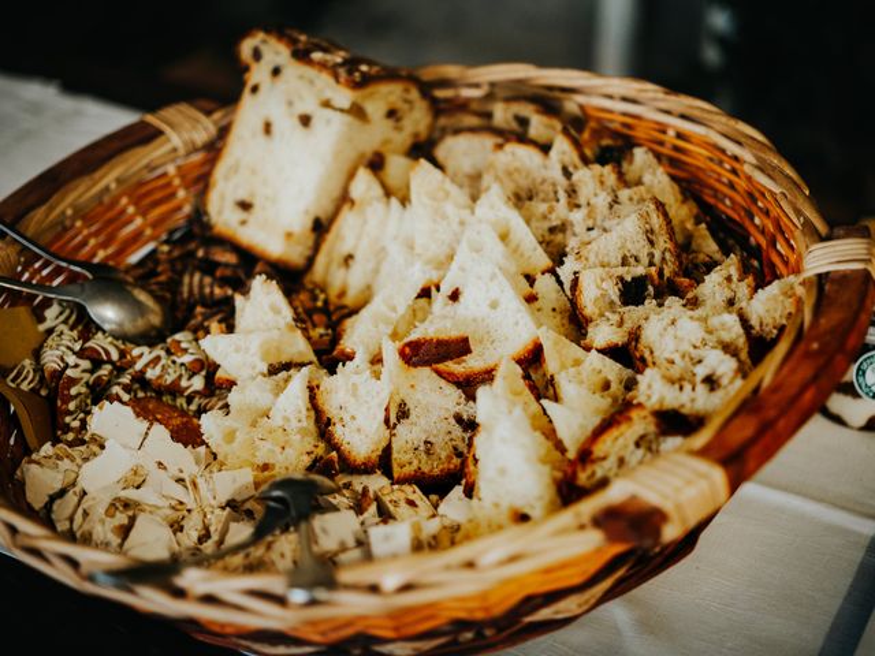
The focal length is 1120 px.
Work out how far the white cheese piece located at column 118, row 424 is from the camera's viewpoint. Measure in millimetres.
Looks like 557 millimetres.

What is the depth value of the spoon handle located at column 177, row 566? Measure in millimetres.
Maybe 435 millimetres.

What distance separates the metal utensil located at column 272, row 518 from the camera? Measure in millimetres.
I'd say 462 millimetres.

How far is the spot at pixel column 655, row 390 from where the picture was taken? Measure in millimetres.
Somewhere near 488 millimetres.

